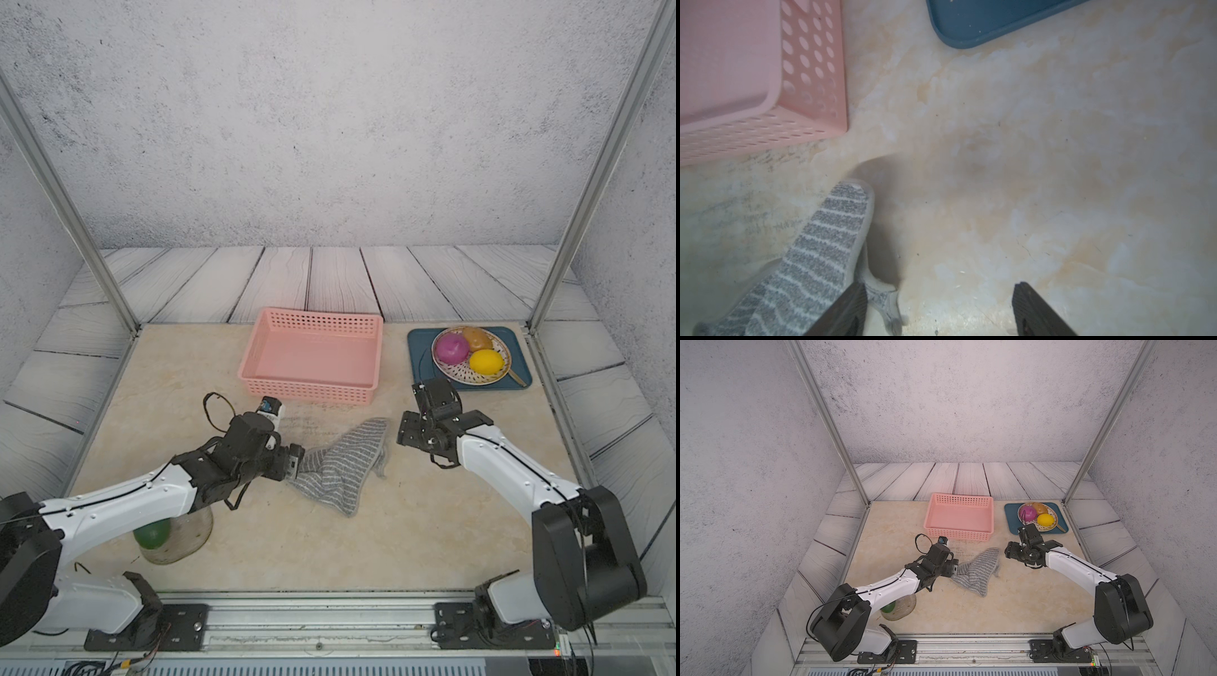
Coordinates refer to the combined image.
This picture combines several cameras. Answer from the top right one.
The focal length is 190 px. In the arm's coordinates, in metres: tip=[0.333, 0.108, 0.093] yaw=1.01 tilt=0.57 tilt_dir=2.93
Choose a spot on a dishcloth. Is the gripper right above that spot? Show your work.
Dishcloth: at (819, 253)
Spot straight below the gripper: (966, 239)
Error right in the picture ≈ -0.123 m
Error up in the picture ≈ -0.010 m
Picture right, in the arm's axes = (cos(yaw), sin(yaw)) = (cos(1.01), sin(1.01)) = (0.532, 0.847)
Picture up, in the arm's axes = (-sin(yaw), cos(yaw)) = (-0.847, 0.532)
Move = error right · picture right + error up · picture up = -0.123 · (0.532, 0.847) + (-0.010) · (-0.847, 0.532) = (-0.057, -0.110) m
Goal = tip + move = (0.333, 0.108) + (-0.057, -0.110) = (0.276, -0.002) m
Length of the move = √((-0.057)² + (-0.110)²) = 0.124 m
Lined up (within 0.02 m)? 0.124 ≥ 0.02, so no
